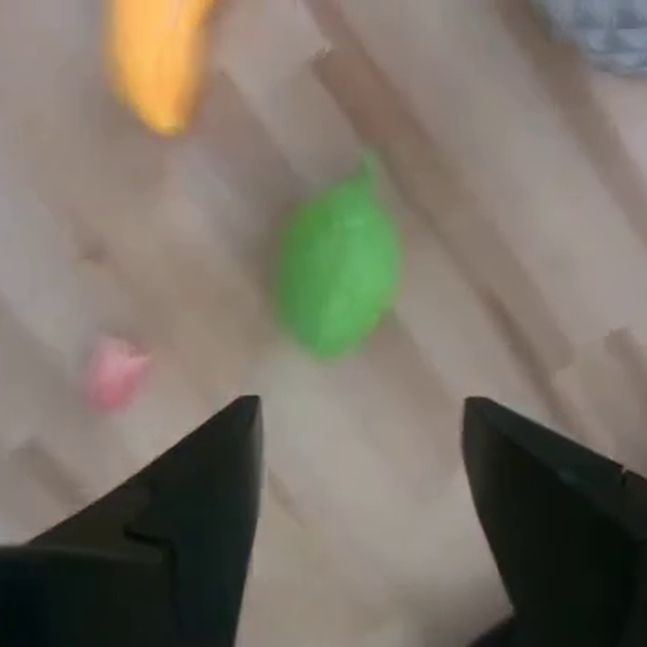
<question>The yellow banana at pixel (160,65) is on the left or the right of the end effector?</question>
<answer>Should be left.</answer>
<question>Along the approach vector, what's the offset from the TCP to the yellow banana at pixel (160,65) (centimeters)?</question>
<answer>I'd say 13.9cm.</answer>
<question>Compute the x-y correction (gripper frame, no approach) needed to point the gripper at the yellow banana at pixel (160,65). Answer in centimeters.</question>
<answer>Move the gripper 7.1cm left and 6.8cm up.</answer>
